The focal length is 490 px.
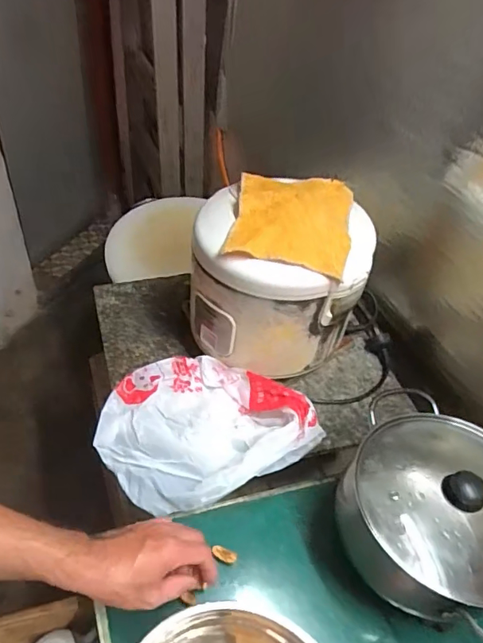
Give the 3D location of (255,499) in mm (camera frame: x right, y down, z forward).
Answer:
(19, 245, 646)

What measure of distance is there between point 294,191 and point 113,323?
394 mm

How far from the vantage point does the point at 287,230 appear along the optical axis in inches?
26.28

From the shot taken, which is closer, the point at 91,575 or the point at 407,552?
the point at 91,575

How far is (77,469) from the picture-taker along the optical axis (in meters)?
1.60

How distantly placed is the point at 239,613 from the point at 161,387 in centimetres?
36.6

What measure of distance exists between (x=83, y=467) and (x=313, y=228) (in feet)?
4.27

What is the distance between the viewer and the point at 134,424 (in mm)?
697

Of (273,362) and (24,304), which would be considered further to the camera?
(24,304)

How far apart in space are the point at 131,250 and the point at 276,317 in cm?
67.2

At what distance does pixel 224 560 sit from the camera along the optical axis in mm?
567

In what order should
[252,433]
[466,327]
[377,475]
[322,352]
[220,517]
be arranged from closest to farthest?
[377,475]
[220,517]
[252,433]
[322,352]
[466,327]

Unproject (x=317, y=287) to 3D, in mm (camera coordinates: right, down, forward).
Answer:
(98, -41, 669)

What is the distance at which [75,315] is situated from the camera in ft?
6.69

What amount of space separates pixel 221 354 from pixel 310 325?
0.484 feet

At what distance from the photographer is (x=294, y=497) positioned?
2.176ft

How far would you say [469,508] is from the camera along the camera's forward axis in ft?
1.72

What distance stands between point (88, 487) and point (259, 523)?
1.16 m

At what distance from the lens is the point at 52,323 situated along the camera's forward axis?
2000 mm

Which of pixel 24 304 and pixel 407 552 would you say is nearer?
pixel 407 552

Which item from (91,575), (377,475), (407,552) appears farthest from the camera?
(377,475)

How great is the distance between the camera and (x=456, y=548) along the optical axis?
19.53 inches

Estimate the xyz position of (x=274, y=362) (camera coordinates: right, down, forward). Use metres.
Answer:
(0.050, 0.067, 0.776)
